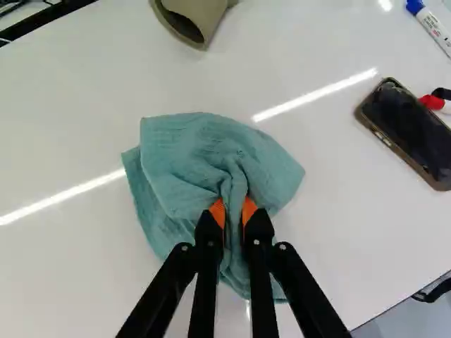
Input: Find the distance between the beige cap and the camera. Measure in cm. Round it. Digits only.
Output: 22
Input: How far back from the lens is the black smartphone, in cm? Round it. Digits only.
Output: 22
